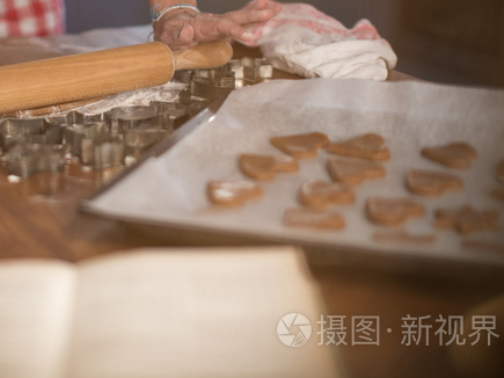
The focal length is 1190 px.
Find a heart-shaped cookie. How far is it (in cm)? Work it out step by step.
Position in the image: (313, 219)
Edges: (283, 217), (344, 223)
Size in pixels = √((344 − 283)² + (223 − 217)²) = 61 px
Real size ≈ 5.2 cm
Distance = focal length × real size ÷ size in pixels = 1190 × 5.2 ÷ 61 = 101.4 cm
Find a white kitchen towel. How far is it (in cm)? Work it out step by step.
Position in the image: (324, 45)
Edges: (263, 33), (396, 62)
Size in pixels = √((396 − 263)² + (62 − 33)²) = 136 px
Real size ≈ 16.5 cm
Distance = focal length × real size ÷ size in pixels = 1190 × 16.5 ÷ 136 = 144.4 cm
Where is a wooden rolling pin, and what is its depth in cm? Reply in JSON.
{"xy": [67, 80], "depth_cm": 129.5}
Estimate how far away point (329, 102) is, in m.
1.229
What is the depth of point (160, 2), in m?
1.533
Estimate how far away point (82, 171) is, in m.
1.152
